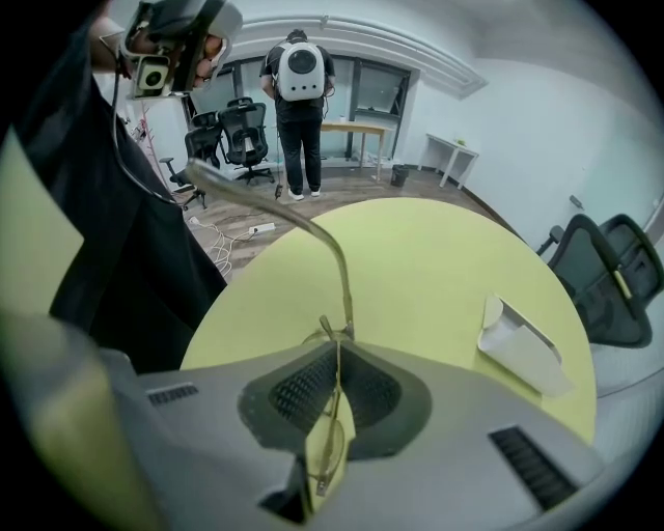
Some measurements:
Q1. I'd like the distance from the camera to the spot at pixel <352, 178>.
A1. From the lens, the spot at pixel <352, 178> is about 2.1 m away.

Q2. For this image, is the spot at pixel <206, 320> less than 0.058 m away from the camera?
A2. no

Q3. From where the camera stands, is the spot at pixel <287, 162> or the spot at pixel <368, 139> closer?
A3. The nearer to the camera, of the spot at pixel <287, 162> and the spot at pixel <368, 139>, is the spot at pixel <287, 162>.

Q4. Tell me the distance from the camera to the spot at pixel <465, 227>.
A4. From the lens, the spot at pixel <465, 227> is about 0.3 m away.

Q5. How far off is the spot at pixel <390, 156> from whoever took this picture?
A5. The spot at pixel <390, 156> has a depth from the camera of 2.6 m.

